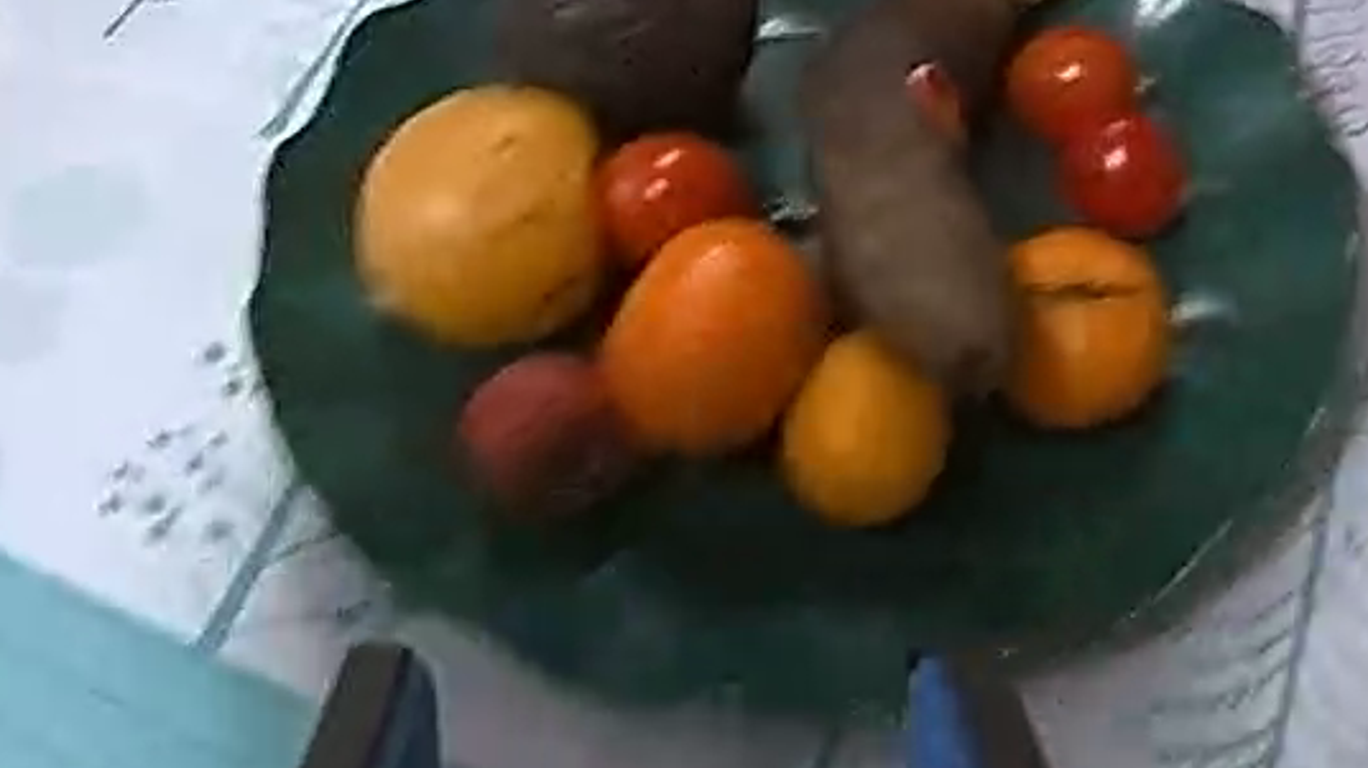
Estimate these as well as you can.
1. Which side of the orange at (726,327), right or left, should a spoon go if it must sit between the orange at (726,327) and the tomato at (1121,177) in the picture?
Right
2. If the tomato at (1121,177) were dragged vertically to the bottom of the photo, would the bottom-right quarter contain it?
Yes
